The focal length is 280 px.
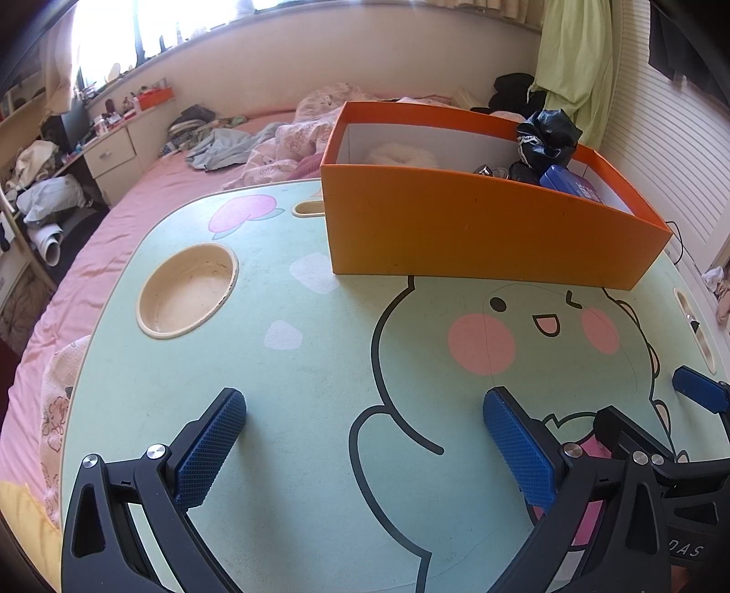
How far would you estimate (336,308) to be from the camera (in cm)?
14.2

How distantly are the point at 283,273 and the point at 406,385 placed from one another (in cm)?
9.3

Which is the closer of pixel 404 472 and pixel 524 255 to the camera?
pixel 404 472

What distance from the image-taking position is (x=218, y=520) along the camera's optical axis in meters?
0.077

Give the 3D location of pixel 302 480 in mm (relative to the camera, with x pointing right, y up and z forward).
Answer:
(-24, -64, 91)

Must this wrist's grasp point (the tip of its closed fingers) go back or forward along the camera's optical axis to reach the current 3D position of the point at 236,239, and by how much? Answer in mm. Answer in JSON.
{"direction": "forward", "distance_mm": 47}

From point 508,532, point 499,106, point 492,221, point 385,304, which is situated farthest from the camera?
point 499,106

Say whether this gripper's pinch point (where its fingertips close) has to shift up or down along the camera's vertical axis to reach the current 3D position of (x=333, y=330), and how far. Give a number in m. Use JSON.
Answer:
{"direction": "up", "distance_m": 0.025}

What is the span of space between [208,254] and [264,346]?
0.304 feet

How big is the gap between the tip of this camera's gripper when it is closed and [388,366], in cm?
1.7

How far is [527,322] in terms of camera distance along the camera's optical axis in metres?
0.137

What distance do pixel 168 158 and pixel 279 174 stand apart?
0.972m

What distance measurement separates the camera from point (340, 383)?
0.117 metres

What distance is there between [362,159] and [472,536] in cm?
24.3

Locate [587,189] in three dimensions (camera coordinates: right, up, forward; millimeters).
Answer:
(158, 86, 140)

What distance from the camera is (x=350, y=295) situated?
0.146m

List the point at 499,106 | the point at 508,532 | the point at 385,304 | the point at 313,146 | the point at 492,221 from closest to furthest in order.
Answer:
the point at 508,532 → the point at 492,221 → the point at 385,304 → the point at 313,146 → the point at 499,106

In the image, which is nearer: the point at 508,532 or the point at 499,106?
the point at 508,532

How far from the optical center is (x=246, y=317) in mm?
138

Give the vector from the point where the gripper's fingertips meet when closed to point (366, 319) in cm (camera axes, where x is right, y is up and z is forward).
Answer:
(0.1, 3.0, 0.7)

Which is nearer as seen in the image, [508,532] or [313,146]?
[508,532]

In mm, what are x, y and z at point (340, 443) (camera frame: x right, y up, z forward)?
(-10, -52, 101)

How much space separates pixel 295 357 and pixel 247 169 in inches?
20.01

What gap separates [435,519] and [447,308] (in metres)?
0.101

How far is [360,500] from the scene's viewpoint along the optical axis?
87 mm

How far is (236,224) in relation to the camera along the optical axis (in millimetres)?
189

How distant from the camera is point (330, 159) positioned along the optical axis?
120 mm
